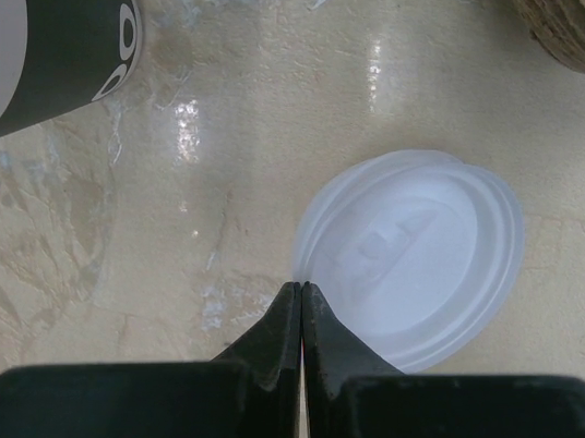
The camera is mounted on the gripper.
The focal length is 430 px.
Find the distance between the spot at 293,205 and the camera. [cm] Just the number.
21.0
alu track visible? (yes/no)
no
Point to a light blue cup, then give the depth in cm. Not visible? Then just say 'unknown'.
unknown
